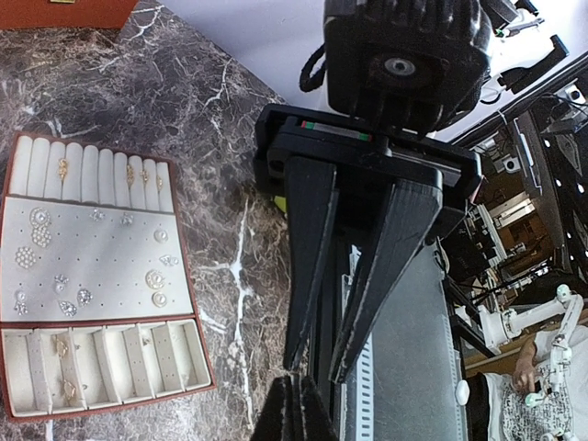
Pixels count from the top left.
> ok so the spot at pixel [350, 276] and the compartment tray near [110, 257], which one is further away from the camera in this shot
spot at pixel [350, 276]
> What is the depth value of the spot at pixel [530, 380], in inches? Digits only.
24.5
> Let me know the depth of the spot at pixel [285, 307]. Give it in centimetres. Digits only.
34.3
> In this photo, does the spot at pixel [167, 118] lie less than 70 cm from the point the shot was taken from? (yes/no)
Yes.
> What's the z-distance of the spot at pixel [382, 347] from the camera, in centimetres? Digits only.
43.6
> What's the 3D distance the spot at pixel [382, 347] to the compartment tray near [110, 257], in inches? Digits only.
15.5
